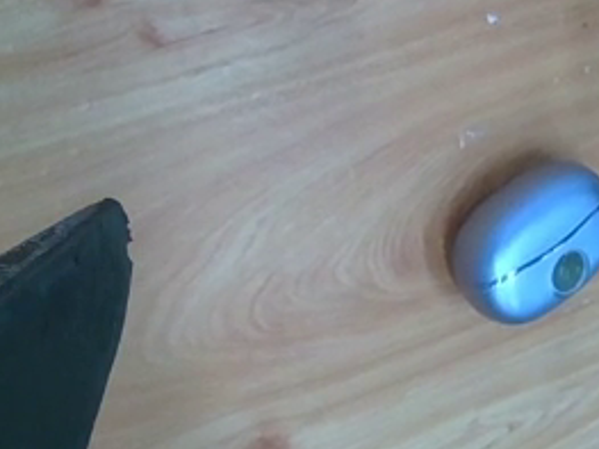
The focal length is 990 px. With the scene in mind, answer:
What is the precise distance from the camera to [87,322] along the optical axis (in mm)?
137

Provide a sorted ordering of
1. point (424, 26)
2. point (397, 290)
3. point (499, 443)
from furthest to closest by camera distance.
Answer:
point (499, 443) → point (397, 290) → point (424, 26)

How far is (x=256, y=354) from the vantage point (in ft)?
1.07

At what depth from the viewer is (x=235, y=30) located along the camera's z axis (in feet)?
0.96

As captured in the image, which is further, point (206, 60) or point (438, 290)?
point (438, 290)

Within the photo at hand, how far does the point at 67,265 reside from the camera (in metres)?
0.13

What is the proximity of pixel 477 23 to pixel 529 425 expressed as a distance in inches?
6.27

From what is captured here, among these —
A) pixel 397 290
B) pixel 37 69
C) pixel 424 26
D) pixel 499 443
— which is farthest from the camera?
pixel 499 443

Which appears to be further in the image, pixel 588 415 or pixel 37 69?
pixel 588 415

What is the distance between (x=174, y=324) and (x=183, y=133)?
5.9 cm

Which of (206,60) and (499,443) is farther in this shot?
(499,443)

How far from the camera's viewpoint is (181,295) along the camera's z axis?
30.9 centimetres

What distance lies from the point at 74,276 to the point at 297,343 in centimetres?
20.4

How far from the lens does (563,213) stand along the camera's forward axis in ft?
1.08

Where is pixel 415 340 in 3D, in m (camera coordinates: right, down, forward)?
(0.042, 0.040, 0.351)

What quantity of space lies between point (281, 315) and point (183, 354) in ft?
0.11

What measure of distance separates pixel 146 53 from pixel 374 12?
0.07 m

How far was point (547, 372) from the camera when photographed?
38.1 centimetres

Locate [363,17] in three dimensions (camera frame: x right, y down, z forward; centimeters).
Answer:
(2.0, -6.6, 30.8)

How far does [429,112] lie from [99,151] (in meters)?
0.11

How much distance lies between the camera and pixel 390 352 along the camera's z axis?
347mm

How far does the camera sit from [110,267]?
5.81 inches

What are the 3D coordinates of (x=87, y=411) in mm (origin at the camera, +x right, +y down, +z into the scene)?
(-28, 25, 140)
